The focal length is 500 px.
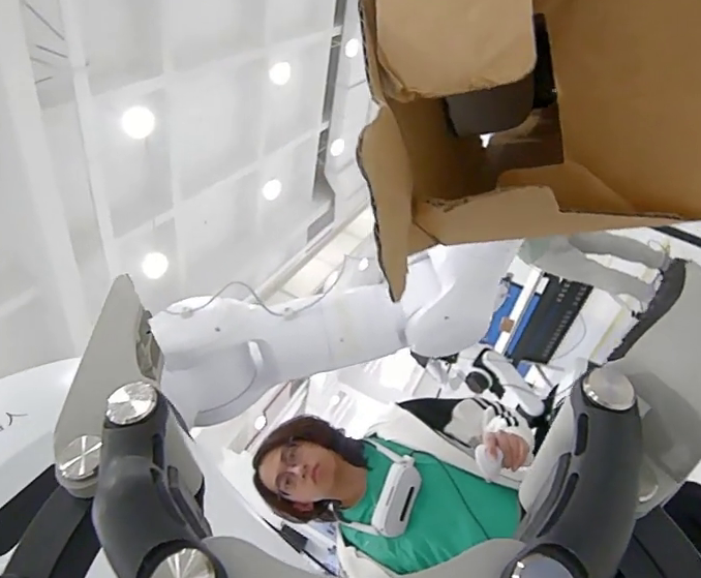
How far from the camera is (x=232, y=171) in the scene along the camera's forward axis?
435.0 centimetres

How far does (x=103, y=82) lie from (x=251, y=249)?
206.2cm

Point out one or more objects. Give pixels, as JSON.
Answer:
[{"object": "carton", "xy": [631, 59]}]

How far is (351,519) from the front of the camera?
110.9 centimetres

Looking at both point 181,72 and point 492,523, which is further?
point 181,72

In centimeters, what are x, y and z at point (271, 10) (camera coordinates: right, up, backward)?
(-68.1, 222.4, -389.3)

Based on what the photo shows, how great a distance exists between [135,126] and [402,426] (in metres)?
3.21

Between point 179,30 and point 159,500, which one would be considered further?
point 179,30

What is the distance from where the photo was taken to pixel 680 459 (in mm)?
80

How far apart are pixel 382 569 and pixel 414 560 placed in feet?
0.23

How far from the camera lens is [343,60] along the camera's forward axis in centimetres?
464.9

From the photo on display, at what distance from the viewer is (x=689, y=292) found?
9.1 centimetres

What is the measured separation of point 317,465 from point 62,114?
10.038 ft

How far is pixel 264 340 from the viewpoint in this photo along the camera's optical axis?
0.57 metres

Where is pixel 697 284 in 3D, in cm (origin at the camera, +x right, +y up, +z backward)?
(6.7, 0.0, -9.2)

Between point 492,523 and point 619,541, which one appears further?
point 492,523

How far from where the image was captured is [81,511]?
0.09 m

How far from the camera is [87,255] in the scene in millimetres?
3706
